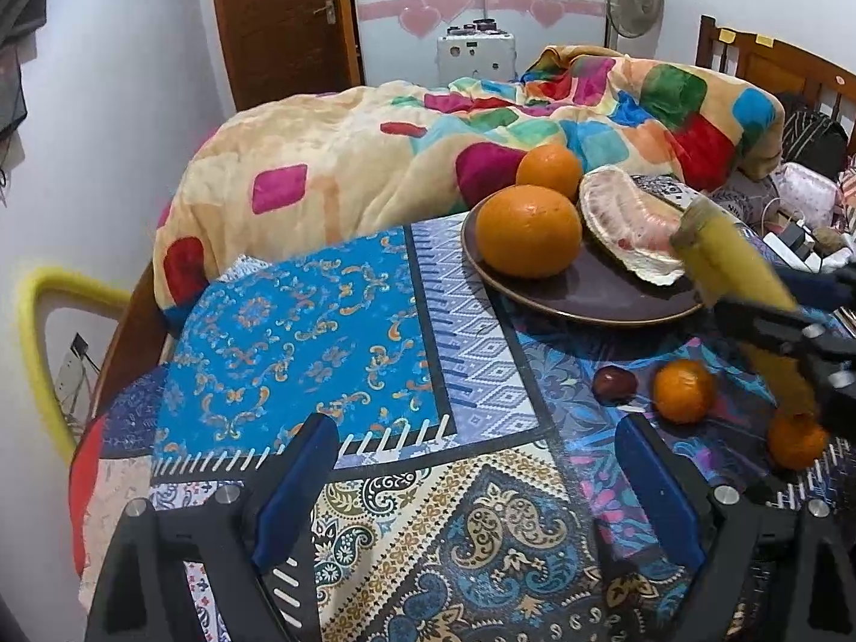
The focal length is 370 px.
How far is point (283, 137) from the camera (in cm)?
54.0
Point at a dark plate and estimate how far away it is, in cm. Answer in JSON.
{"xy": [573, 294], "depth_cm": 22.9}
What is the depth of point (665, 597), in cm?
10.3
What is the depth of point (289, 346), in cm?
22.2
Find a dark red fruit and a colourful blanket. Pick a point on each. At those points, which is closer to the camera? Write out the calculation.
Dark red fruit: at (613, 383), depth ~ 17.6 cm
Colourful blanket: at (386, 156), depth ~ 49.7 cm
Depths: 17.6 < 49.7
Closer: dark red fruit
